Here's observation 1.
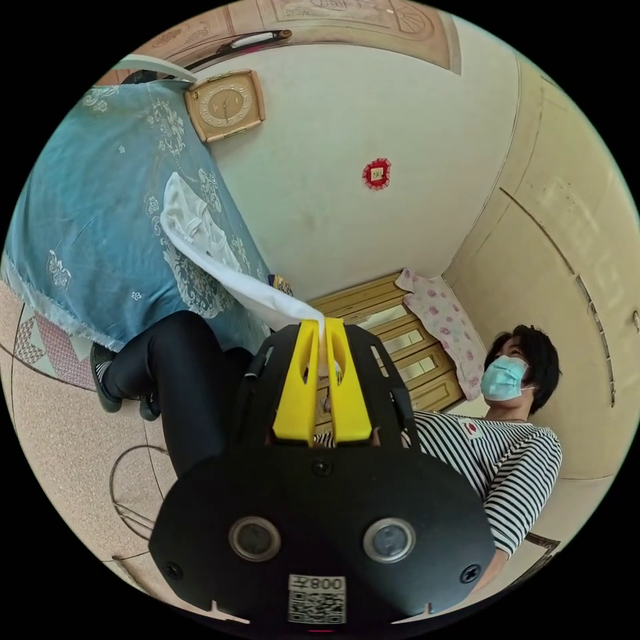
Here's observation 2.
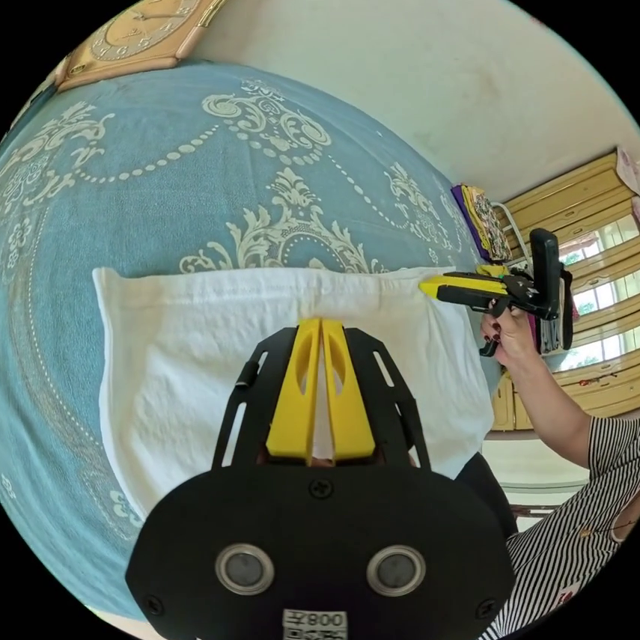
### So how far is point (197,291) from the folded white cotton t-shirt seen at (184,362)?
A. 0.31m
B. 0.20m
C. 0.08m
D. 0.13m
C

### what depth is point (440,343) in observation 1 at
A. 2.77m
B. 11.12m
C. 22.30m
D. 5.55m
A

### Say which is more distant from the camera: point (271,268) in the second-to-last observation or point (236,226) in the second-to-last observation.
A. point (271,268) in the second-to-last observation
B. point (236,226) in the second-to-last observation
A

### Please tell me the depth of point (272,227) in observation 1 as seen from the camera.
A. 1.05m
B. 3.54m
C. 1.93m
C

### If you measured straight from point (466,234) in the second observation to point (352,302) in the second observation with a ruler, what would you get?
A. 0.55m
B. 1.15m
B

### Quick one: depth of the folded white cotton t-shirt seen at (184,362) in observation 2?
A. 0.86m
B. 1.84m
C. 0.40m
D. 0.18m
D

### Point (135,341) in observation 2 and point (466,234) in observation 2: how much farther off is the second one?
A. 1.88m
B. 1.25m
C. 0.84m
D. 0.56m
C

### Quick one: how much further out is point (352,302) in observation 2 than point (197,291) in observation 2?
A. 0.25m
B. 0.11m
B

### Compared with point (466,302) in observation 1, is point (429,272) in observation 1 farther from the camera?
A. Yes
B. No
A

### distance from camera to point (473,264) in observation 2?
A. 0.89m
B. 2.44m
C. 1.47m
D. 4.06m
A

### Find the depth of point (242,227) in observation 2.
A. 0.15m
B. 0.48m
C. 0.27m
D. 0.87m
C

